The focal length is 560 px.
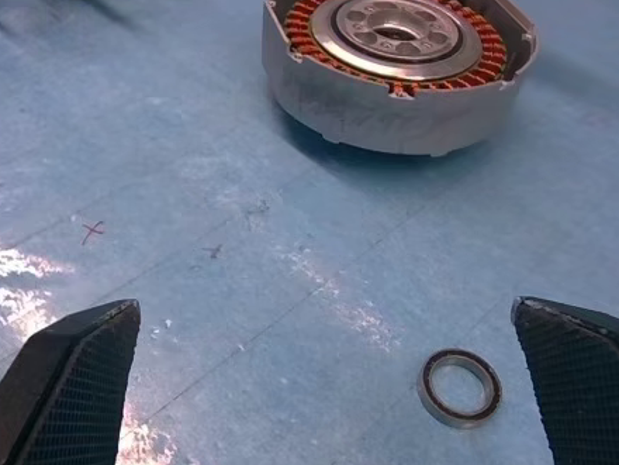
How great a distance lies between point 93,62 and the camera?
8.95 inches

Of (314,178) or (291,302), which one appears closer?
(291,302)

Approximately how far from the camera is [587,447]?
8.3cm

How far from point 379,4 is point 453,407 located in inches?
6.26

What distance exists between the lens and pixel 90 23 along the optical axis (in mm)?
246

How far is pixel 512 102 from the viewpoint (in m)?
0.20

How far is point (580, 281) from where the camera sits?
18.0 cm

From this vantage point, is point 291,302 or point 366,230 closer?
point 291,302

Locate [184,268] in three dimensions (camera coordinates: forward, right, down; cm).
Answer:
(16.4, -3.7, 1.1)

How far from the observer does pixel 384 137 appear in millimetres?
191

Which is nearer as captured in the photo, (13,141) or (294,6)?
(13,141)

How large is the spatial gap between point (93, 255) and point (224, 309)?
4.4 centimetres

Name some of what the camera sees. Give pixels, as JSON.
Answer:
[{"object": "small metal ring", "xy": [460, 386]}]

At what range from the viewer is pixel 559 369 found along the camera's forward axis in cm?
9.1

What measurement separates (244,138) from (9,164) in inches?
3.24

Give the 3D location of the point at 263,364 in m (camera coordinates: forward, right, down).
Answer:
(0.146, -0.012, 0.035)

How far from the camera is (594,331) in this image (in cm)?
8.2

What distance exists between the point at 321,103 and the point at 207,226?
56 millimetres
